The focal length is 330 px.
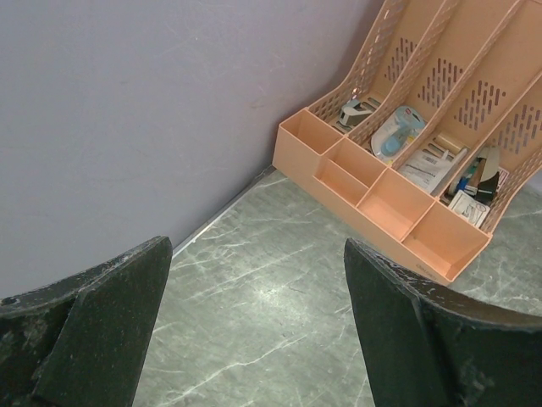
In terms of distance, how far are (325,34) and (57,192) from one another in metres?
0.399

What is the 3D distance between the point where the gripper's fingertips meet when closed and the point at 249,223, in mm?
352

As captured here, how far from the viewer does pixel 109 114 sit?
10.40 inches

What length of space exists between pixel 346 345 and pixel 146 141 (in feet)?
1.097

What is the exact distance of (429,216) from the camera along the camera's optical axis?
0.473 metres

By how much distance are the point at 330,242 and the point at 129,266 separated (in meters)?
0.421

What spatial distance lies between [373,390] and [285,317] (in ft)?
1.049

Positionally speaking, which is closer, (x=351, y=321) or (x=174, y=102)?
(x=174, y=102)

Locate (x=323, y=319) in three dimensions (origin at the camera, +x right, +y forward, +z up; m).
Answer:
(0.070, 0.430, -0.147)

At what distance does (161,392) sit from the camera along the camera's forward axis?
0.361m

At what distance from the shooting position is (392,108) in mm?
626

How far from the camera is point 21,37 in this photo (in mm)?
188

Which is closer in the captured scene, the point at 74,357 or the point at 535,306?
the point at 74,357

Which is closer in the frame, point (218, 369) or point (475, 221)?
point (218, 369)

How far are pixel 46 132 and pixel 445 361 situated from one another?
0.876 feet

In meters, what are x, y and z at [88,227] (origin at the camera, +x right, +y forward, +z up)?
(-0.176, 0.320, -0.021)

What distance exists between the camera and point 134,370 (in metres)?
0.108

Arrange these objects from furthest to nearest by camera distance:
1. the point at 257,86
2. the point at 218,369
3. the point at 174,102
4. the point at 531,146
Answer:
1. the point at 531,146
2. the point at 257,86
3. the point at 218,369
4. the point at 174,102

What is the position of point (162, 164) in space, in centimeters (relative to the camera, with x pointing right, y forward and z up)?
(-11.5, 35.3, 4.4)

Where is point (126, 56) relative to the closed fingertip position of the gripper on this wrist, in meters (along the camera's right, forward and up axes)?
(-0.108, 0.096, 0.130)

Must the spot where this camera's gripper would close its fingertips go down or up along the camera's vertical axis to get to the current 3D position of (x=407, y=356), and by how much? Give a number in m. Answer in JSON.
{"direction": "down", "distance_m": 0.023}

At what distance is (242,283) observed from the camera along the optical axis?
44.4 centimetres

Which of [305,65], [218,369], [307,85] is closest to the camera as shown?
[218,369]

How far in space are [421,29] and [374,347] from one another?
0.632 metres

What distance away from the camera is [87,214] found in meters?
0.309

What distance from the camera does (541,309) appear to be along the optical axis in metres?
0.477

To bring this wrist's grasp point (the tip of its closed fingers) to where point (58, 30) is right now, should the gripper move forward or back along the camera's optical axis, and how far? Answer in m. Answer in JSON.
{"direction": "forward", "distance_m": 0.051}
